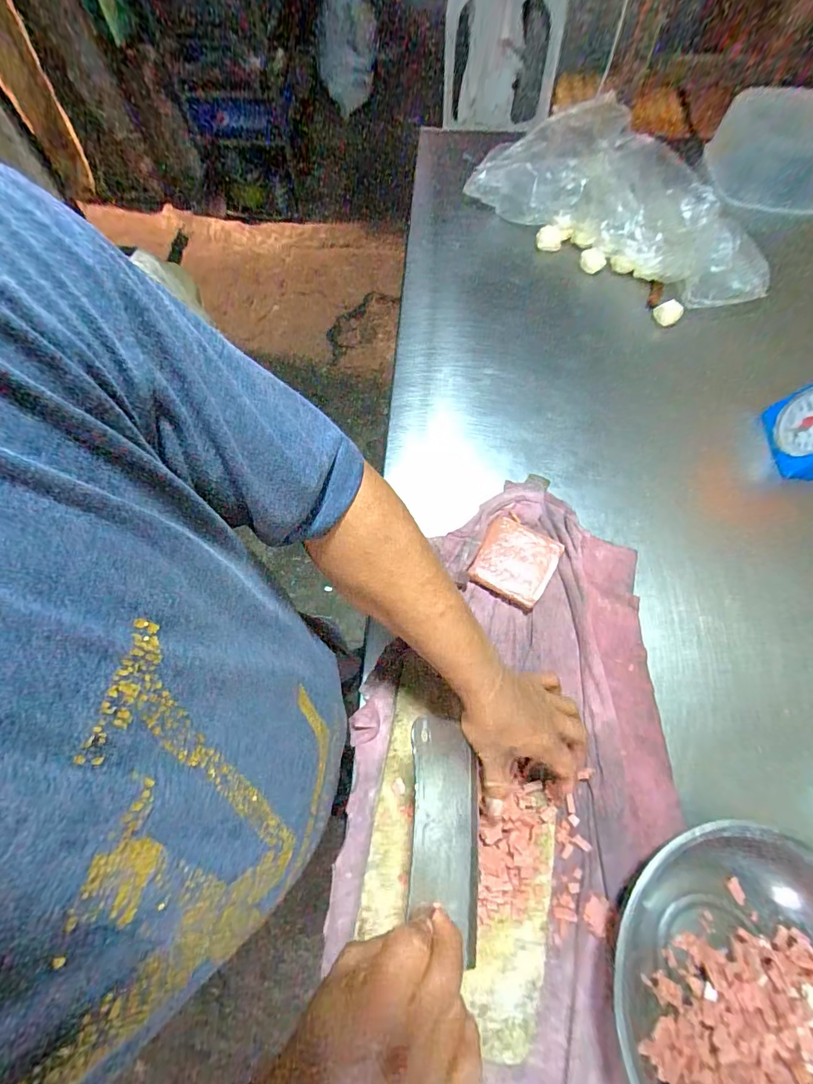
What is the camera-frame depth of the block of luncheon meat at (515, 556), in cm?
59.5
